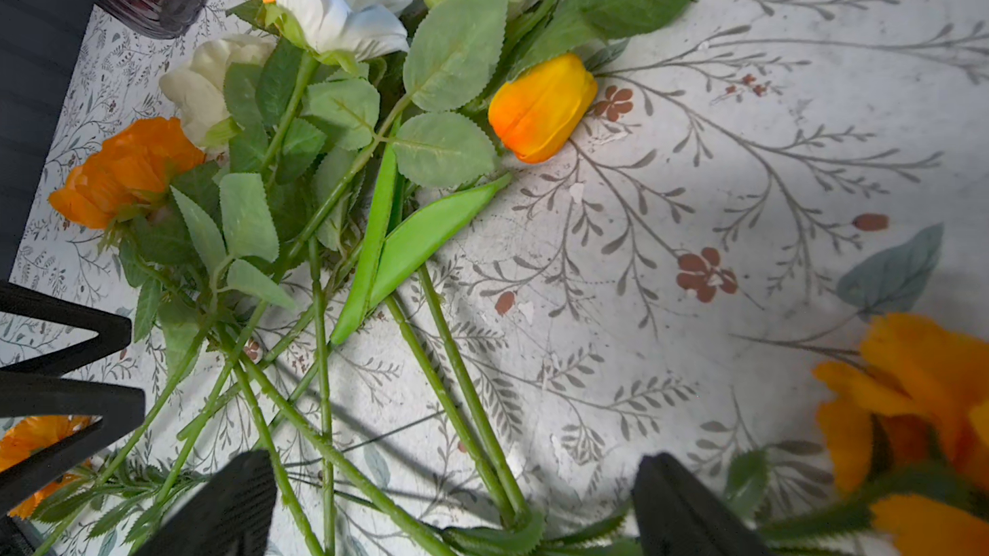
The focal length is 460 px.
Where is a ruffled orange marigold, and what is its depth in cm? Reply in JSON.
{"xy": [126, 174], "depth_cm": 33.2}
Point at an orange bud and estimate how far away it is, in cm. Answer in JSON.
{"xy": [538, 106], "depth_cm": 18.4}
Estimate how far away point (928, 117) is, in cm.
14.4
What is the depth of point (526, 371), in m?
0.194
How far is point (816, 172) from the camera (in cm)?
15.7
